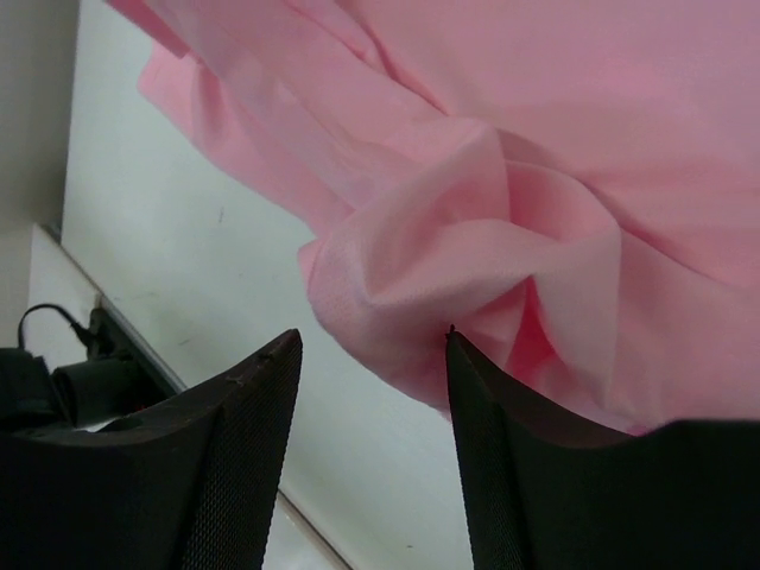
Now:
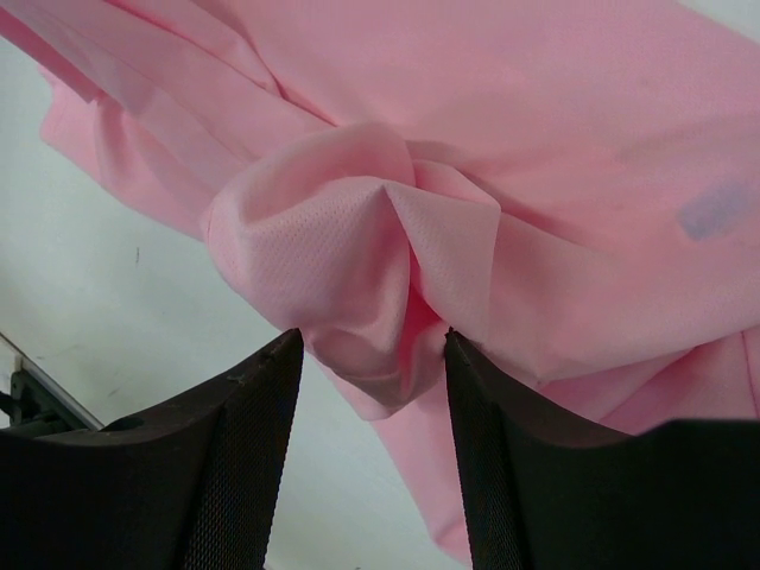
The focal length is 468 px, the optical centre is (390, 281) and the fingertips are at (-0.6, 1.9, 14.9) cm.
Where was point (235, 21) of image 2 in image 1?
out of view
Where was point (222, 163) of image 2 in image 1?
[318, 140]
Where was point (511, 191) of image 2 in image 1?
[632, 208]
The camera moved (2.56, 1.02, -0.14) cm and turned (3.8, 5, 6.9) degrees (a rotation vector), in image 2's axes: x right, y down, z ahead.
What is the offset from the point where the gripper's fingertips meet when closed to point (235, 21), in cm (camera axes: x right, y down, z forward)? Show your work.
Match in image 1: out of view, so can't triangulate
Depth by eye ≈ 26.3 cm
Right of the camera ≈ -8.8 cm
Down from the camera ≈ -14.8 cm
From the fingertips = (right, down, depth) − fingertips = (-8.8, -14.8, 26.3) − (-0.6, 1.9, 14.9) = (-8.2, -16.7, 11.4) cm
Is that point where the fingertips would close? no
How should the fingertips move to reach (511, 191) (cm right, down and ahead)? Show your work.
Match in image 1: (632, 208)
Lens distortion: small
Corrected for the turn = (632, 208) rotated by (-3.8, -5, -6.9) degrees = (572, 217)
Disparity in x = 572 − 511 = 61 px
Pixels from centre = 572 − 390 = 182 px
Depth = (focal length × move right − pixels from centre × move ahead) ÷ disparity = (468 × 2.56 − 182 × (-0.14)) ÷ 61 = (1198.08 − (-25.48)) ÷ 61 = 1223.56 ÷ 61 = 20.1 cm
Right of the camera = (x − centre x) × depth ÷ focal length = (511 − 390) × 20.1 ÷ 468 = 5.2 cm
Down from the camera = (y − centre y) × depth ÷ focal length = (191 − 281) × 20.1 ÷ 468 = -3.9 cm
From the fingertips = (right, down, depth) − fingertips = (5.2, -3.9, 20.1) − (-0.6, 1.9, 14.9) = (5.8, -5.8, 5.2) cm
Is that point where the fingertips would close? no
